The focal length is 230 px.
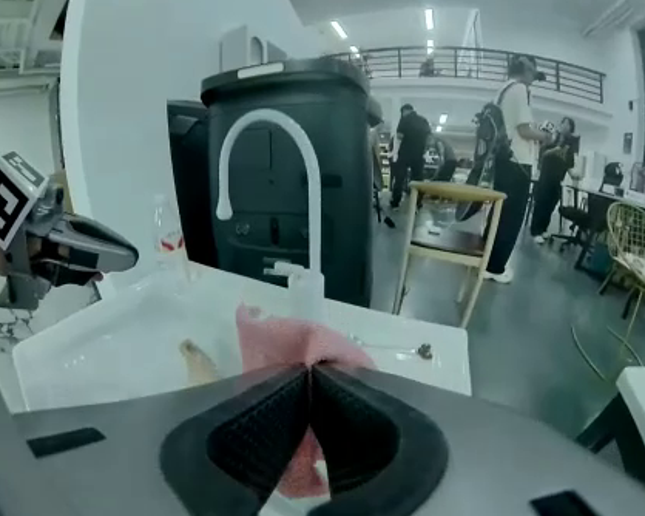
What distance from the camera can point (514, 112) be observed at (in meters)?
1.131

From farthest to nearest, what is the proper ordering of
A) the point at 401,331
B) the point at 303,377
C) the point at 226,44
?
the point at 226,44
the point at 401,331
the point at 303,377

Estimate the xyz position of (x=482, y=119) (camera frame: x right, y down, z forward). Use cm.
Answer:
(116.3, -98.0, 133.7)

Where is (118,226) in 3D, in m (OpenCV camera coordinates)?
(-0.493, -0.071, 0.447)

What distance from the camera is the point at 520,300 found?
4.377 feet

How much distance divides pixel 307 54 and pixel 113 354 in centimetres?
333.1

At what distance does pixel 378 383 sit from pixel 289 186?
2.076 ft

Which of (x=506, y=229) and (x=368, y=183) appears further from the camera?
(x=506, y=229)

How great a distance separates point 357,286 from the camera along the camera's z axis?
784 mm

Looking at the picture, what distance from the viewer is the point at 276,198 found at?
672mm

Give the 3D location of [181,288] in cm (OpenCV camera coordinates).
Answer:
(-34.1, 7.6, 51.1)

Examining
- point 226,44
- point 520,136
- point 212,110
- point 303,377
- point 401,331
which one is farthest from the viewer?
point 226,44

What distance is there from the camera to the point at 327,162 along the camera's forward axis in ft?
2.029

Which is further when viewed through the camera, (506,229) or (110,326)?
(506,229)

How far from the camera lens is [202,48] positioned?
1295mm

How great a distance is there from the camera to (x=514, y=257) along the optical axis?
1.860 m

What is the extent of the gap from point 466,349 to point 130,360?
602 mm

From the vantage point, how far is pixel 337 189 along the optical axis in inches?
25.44

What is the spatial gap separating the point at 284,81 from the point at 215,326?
0.623 meters

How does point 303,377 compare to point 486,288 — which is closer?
point 303,377

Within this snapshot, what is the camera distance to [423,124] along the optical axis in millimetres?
2921

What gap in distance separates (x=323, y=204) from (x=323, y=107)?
0.272 meters

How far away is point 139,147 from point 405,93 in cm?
589.9
